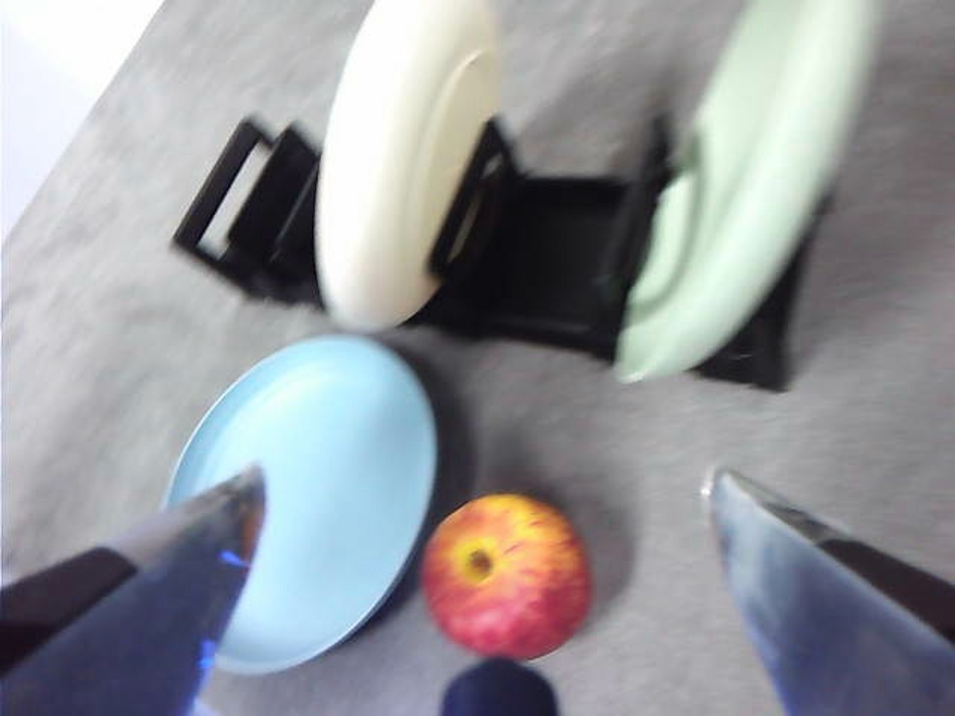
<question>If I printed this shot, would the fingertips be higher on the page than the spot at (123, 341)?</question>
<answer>No.</answer>
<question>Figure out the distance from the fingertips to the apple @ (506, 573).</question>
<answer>15.8 cm.</answer>
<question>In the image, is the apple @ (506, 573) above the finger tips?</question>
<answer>No.</answer>
